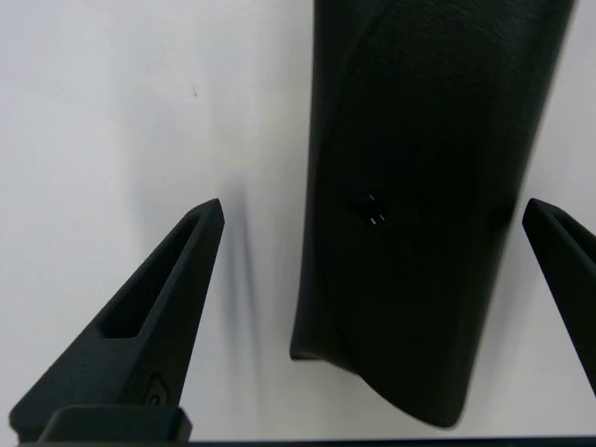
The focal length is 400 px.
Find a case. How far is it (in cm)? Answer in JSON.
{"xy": [429, 124], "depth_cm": 10.6}
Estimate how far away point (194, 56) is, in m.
0.128
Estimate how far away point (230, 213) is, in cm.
15.1
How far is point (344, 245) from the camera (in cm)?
12.5
